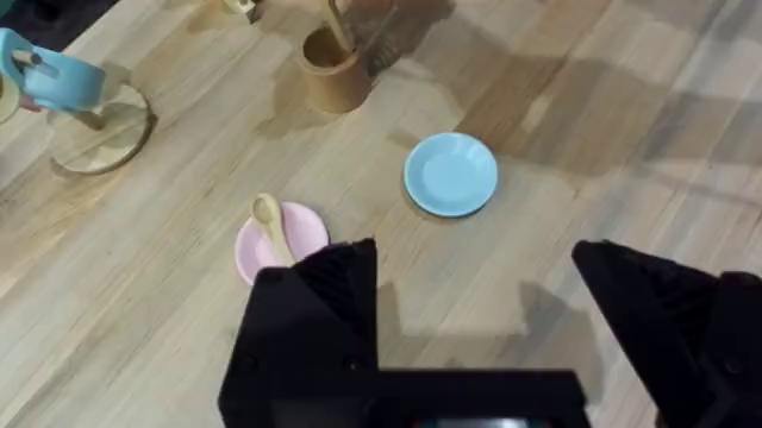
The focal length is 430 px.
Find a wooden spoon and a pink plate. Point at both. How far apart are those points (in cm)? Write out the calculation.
Wooden spoon: pixel (266, 207), depth ≈ 37.1 cm
Pink plate: pixel (303, 224), depth ≈ 37.2 cm
Gap across the image ≈ 3.4 cm
Depth gap = 37.2 - 37.1 = 0.1 cm
Distance = √(gap across the image² + depth gap²) = √(3.4² + 0.1²) = 3.4 cm
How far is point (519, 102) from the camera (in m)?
0.402
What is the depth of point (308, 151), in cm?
40.4
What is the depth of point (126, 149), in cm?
41.3
